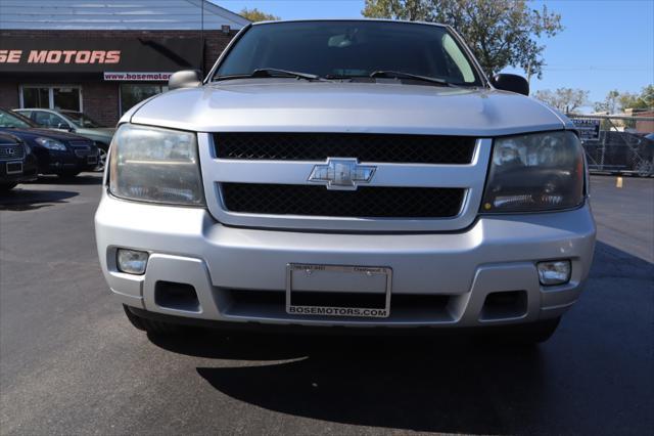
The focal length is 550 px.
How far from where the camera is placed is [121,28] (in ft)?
65.1

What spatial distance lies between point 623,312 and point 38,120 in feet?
43.9

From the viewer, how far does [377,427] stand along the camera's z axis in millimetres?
2287

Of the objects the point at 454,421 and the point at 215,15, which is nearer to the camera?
the point at 454,421

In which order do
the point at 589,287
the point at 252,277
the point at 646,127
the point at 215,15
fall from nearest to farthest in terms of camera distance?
1. the point at 252,277
2. the point at 589,287
3. the point at 215,15
4. the point at 646,127

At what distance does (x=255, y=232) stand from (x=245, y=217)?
0.25ft

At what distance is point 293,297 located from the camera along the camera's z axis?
2064 millimetres

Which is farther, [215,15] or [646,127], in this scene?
[646,127]

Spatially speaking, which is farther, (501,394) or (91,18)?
(91,18)

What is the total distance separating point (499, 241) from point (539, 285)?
0.83 feet

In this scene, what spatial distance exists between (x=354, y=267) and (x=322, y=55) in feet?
6.60

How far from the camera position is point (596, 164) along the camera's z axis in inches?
688

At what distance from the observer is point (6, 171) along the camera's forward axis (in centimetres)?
827

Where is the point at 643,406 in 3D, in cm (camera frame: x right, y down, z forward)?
(142, 85, 248)

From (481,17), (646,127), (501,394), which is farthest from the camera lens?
(646,127)

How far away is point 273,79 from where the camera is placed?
10.2 ft

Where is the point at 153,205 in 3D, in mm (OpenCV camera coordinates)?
(-685, -51, 2188)

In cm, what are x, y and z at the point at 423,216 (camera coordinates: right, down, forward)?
(37, -1, 212)

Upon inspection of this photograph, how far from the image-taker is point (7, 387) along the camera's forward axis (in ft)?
8.53

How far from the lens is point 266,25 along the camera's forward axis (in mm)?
4020

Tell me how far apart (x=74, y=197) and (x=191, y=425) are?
7527 millimetres

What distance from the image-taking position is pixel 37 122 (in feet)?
42.9

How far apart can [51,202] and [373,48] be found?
21.2ft
